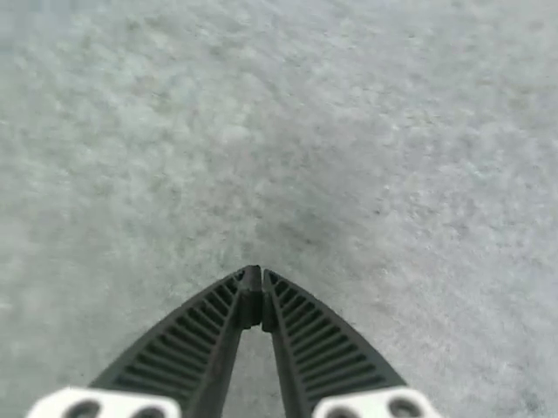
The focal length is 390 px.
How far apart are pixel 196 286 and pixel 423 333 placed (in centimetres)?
15.1

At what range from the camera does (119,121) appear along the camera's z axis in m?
0.223

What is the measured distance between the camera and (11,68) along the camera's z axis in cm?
20.9

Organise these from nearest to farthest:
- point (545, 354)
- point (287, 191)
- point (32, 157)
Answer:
point (32, 157), point (287, 191), point (545, 354)

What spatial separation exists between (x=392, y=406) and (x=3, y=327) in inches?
7.56

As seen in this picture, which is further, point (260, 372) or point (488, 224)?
point (488, 224)

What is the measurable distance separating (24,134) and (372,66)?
22.9 cm

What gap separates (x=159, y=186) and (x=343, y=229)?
117 mm

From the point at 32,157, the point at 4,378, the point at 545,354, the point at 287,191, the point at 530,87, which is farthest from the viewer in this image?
the point at 530,87

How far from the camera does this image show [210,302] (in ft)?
0.362

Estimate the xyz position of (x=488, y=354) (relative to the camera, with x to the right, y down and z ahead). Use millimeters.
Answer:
(139, 101, 273)

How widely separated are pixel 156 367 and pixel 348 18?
28.4cm

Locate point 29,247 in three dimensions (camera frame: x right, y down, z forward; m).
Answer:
(-0.129, 0.019, 0.196)

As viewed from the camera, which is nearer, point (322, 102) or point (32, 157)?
point (32, 157)

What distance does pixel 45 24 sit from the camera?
0.720ft

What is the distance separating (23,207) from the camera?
199mm

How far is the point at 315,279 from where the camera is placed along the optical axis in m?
0.242

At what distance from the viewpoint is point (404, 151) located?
286 mm

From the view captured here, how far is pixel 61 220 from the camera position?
8.01 inches

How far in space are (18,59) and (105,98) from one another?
4.8cm

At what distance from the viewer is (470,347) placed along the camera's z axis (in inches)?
10.60

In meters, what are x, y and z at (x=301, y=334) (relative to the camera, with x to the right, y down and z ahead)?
(0.003, 0.031, 0.097)

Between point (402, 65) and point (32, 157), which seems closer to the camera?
point (32, 157)
